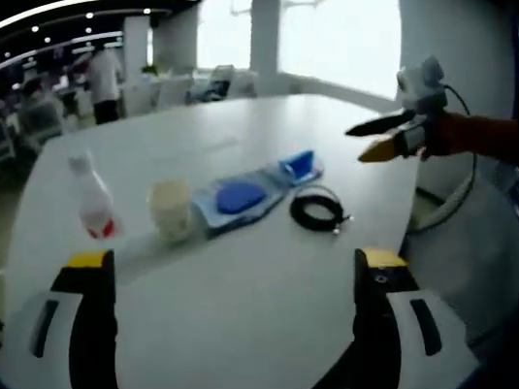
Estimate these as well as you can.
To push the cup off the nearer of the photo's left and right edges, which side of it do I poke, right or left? right
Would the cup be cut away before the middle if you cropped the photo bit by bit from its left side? yes
